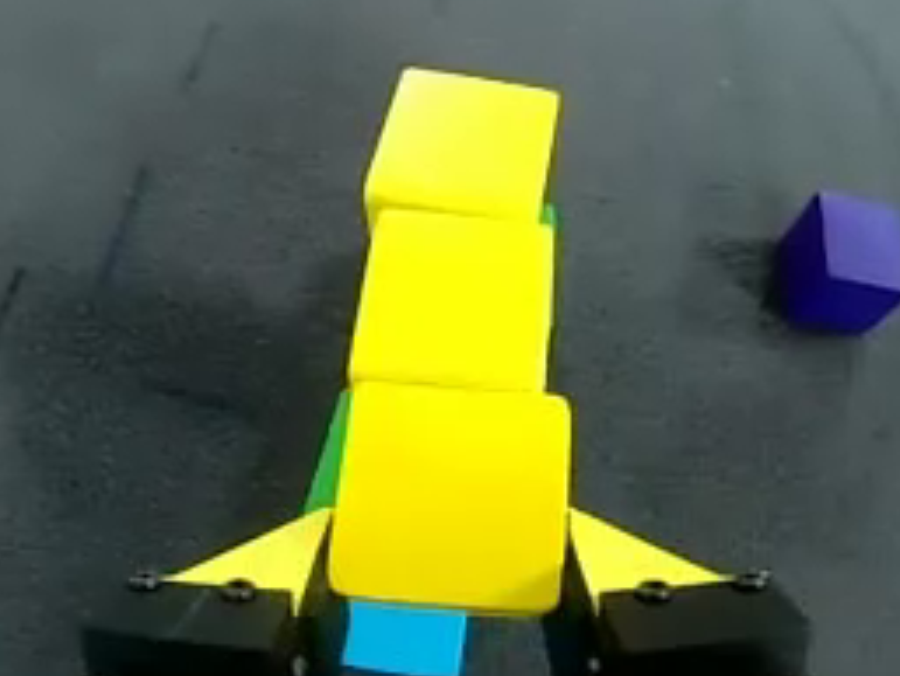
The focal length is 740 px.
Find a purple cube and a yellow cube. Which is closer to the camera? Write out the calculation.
Purple cube: at (842, 260), depth ≈ 19.0 cm
Yellow cube: at (453, 478), depth ≈ 9.6 cm
Depths: 9.6 < 19.0
Closer to the camera: yellow cube
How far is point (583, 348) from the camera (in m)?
0.21
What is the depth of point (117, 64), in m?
0.26
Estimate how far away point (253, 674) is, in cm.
6.9
